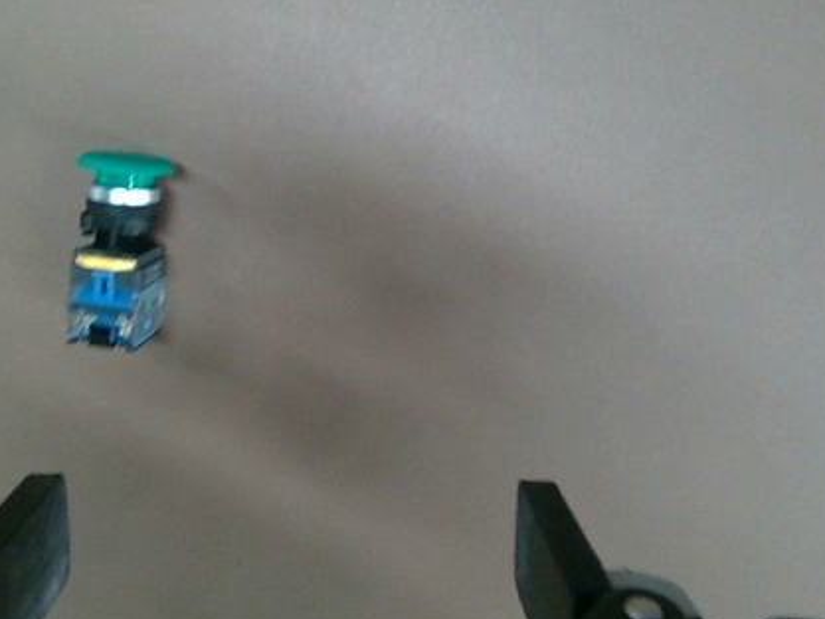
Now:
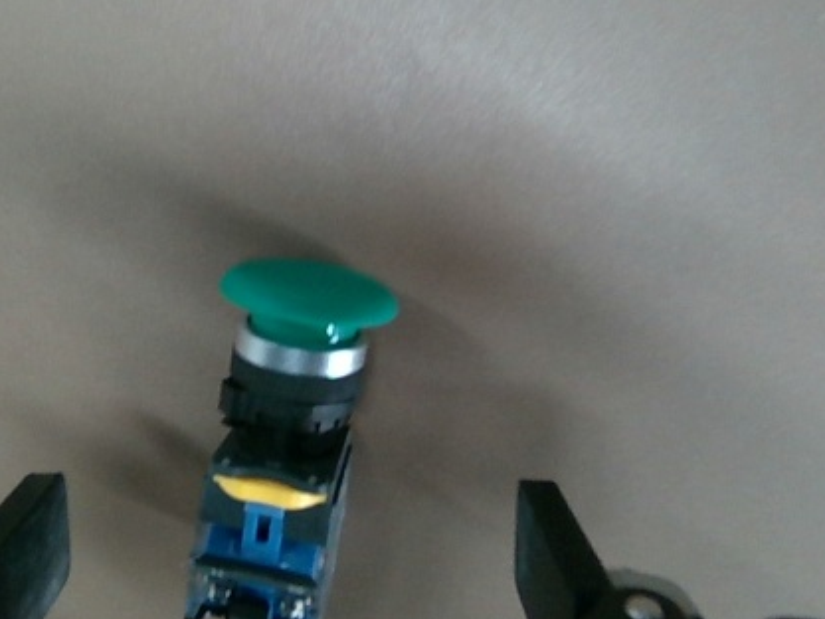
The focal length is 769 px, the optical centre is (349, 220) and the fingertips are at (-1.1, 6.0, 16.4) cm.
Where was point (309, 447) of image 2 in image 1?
[130, 246]
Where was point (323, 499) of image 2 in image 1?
[132, 265]
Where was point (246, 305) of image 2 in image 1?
[88, 169]
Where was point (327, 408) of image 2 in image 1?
[134, 222]
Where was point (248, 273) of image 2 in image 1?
[92, 154]
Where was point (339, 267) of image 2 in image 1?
[146, 152]
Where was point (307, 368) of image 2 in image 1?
[122, 201]
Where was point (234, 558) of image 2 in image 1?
[90, 303]
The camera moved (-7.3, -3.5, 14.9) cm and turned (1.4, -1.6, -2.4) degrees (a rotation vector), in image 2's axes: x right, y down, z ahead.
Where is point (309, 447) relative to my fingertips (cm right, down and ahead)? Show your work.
Same point in image 1: (130, 246)
Lens distortion: small
Corrected for the turn = (130, 246) rotated by (-1.4, 1.6, 2.4) degrees = (152, 256)
Shift in y = 256 − 447 = -191 px
Pixels from centre = 256 − 220 = 36 px
Depth = (focal length × move down − pixels from centre × move ahead) / shift = (769 × (-3.5) − 36 × 14.9) / (-191) = (-2691.5 − 536.4) / (-191) = -3227.9 / (-191) = 16.9 cm
Right of the camera = (x − centre x) × depth / focal length = (309 − 349) × 16.9 / 769 = -0.9 cm
Down from the camera = (y − centre y) × depth / focal length = (447 − 220) × 16.9 / 769 = 5.0 cm
From the fingertips = (right, down, depth) − fingertips = (-0.9, 5.0, 16.9) − (-1.1, 6.0, 16.4) = (0.2, -1.0, 0.5) cm
Between the fingers? maybe
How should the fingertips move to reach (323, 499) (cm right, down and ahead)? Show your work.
Same point in image 1: (132, 265)
Lens distortion: small
Corrected for the turn = (132, 265) rotated by (-1.4, 1.6, 2.4) degrees = (153, 275)
Shift in y = 275 − 499 = -224 px
Pixels from centre = 275 − 220 = 55 px
Depth = (focal length × move down − pixels from centre × move ahead) / shift = (769 × (-3.5) − 55 × 14.9) / (-224) = (-2691.5 − 819.5) / (-224) = -3511 / (-224) = 15.7 cm
Right of the camera = (x − centre x) × depth / focal length = (323 − 349) × 15.7 / 769 = -0.5 cm
Down from the camera = (y − centre y) × depth / focal length = (499 − 220) × 15.7 / 769 = 5.7 cm
From the fingertips = (right, down, depth) − fingertips = (-0.5, 5.7, 15.7) − (-1.1, 6.0, 16.4) = (0.6, -0.3, -0.7) cm
Between the fingers? yes
